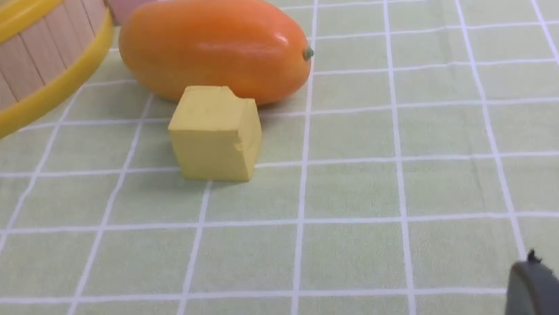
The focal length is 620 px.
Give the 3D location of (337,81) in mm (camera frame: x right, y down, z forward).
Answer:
(35, -45, 368)

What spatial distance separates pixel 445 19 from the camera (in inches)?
15.70

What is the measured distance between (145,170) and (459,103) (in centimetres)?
17.4

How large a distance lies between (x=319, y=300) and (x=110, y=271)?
0.10 meters

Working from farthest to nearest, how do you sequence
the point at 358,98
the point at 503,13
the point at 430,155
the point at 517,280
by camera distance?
the point at 503,13 → the point at 358,98 → the point at 430,155 → the point at 517,280

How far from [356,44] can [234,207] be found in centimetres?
14.7

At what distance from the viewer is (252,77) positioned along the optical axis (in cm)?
32.7

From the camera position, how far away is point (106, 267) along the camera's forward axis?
29.1 centimetres

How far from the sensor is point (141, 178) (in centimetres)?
33.1

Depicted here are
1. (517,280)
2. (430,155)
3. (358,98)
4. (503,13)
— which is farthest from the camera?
(503,13)

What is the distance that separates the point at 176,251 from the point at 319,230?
67 millimetres

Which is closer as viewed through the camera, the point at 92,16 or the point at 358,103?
the point at 358,103

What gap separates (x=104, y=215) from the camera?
31.6 cm

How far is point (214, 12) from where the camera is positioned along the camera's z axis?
0.33 m

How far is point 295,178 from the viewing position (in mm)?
315

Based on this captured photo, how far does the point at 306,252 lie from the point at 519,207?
0.10 metres

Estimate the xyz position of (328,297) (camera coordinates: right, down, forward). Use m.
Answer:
(0.021, 0.059, 0.261)

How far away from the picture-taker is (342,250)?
27.8 cm

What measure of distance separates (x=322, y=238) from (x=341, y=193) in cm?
2.9

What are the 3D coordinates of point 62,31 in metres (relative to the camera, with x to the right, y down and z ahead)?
(-0.129, -0.075, 0.377)

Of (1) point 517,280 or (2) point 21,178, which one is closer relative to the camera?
(1) point 517,280

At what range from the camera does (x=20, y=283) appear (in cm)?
29.3

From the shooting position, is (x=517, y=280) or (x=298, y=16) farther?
(x=298, y=16)
